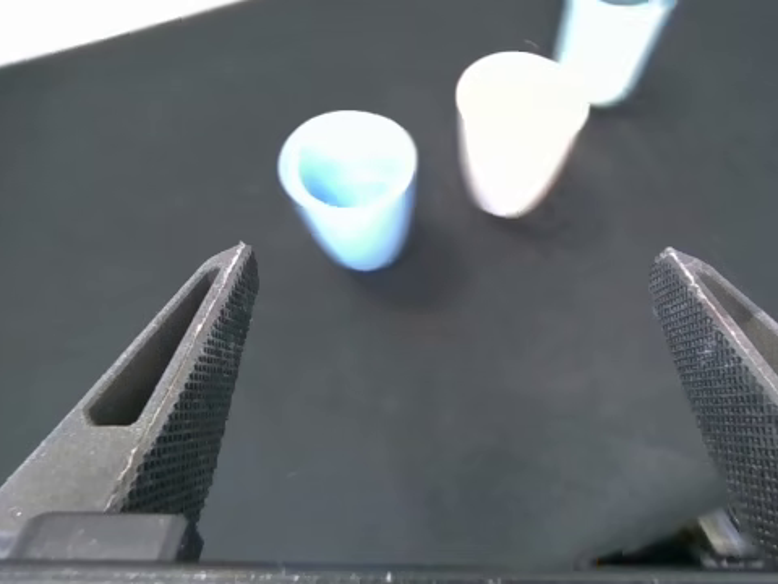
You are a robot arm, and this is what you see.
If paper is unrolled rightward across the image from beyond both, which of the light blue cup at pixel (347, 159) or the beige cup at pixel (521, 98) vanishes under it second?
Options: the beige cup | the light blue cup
the beige cup
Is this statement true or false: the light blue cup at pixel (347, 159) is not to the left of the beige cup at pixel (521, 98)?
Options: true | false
false
